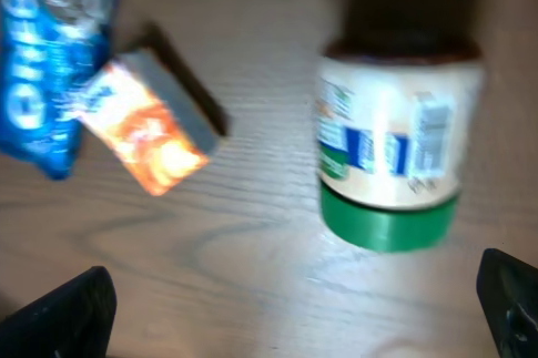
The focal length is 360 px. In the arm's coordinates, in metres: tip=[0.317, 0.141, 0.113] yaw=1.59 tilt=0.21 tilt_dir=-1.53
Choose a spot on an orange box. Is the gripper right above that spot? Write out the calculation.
Orange box: pixel (145, 126)
Spot straight below the gripper: (320, 173)
Offset right in the image ≈ -0.100 m
Offset up in the image ≈ 0.003 m
Image right, in the arm's axes = (cos(yaw), sin(yaw)) = (cos(1.59), sin(1.59)) = (-0.019, 1.000)
Image up, in the arm's axes = (-sin(yaw), cos(yaw)) = (-1.000, -0.019)
Move = offset right · image right + offset up · image up = -0.100 · (-0.019, 1.000) + 0.003 · (-1.000, -0.019) = (-0.001, -0.100) m
New position = tip + move = (0.317, 0.141) + (-0.001, -0.100) = (0.316, 0.041) m
Length of the move = √((-0.001)² + (-0.100)²) = 0.100 m
Lined up (within 0.02 m)? 0.100 ≥ 0.02, so no
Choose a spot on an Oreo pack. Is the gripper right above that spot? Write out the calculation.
Oreo pack: pixel (46, 65)
Spot straight below the gripper: (320, 173)
Offset right in the image ≈ -0.166 m
Offset up in the image ≈ 0.032 m
Image right, in the arm's axes = (cos(yaw), sin(yaw)) = (cos(1.59), sin(1.59)) = (-0.019, 1.000)
Image up, in the arm's axes = (-sin(yaw), cos(yaw)) = (-1.000, -0.019)
Move = offset right · image right + offset up · image up = -0.166 · (-0.019, 1.000) + 0.032 · (-1.000, -0.019) = (-0.029, -0.167) m
New position = tip + move = (0.317, 0.141) + (-0.029, -0.167) = (0.288, -0.026) m
Length of the move = √((-0.029)² + (-0.167)²) = 0.169 m
Lined up (within 0.02 m)? 0.169 ≥ 0.02, so no
